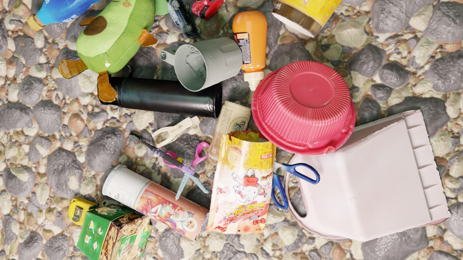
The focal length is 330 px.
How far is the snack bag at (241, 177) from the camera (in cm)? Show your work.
Edges: (249, 141), (235, 234)
Actual span parallel to the image plane ≈ 17.8 cm
Apparent span = sqrt((249 - 235)^2 + (234 - 141)^2) = 94 px
Depth = focal length * actual span / apparent span = 330 * 17.8 / 94 = 62.5 cm
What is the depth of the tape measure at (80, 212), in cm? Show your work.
Edges: (89, 200), (73, 222)
Actual span parallel to the image plane ≈ 6.1 cm
Apparent span = sqrt((89 - 73)^2 + (222 - 200)^2) = 27 px
Depth = focal length * actual span / apparent span = 330 * 6.1 / 27 = 74.6 cm
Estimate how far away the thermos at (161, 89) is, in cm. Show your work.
Edges: (109, 83), (221, 103)
Actual span parallel to the image plane ≈ 22.9 cm
Apparent span = sqrt((221 - 109)^2 + (103 - 83)^2) = 114 px
Depth = focal length * actual span / apparent span = 330 * 22.9 / 114 = 66.3 cm
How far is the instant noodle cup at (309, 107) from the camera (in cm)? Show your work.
Edges: (251, 107), (354, 107)
Actual span parallel to the image plane ≈ 18.2 cm
Apparent span = 354 - 251 = 103 px
Depth = focal length * actual span / apparent span = 330 * 18.2 / 103 = 58.3 cm
